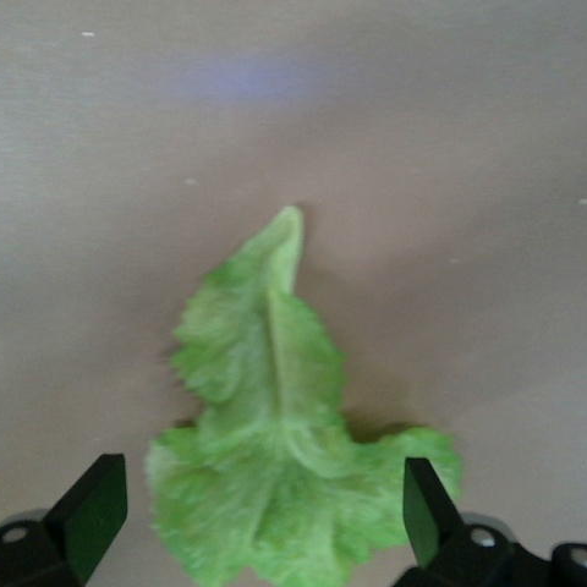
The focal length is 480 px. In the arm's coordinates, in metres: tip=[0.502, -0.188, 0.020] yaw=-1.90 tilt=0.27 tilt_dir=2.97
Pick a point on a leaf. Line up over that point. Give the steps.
Leaf: pixel (265, 488)
Spot straight below the gripper: (269, 445)
Gap right in the image ≈ -0.001 m
Gap up in the image ≈ -0.021 m
Image right, in the arm's axes = (cos(yaw), sin(yaw)) = (cos(-1.90), sin(-1.90)) = (-0.323, -0.946)
Image up, in the arm's axes = (-sin(yaw), cos(yaw)) = (0.946, -0.323)
Move = gap right × image right + gap up × image up = -0.001 × (-0.323, -0.946) + (-0.021) × (0.946, -0.323) = (-0.020, 0.008) m
Target = tip + move = (0.502, -0.188) + (-0.020, 0.008) = (0.482, -0.180) m
Distance to move = √((-0.020)² + 0.008²) = 0.022 m
Already lined up (within 0.02 m)? 0.022 ≥ 0.02, so no
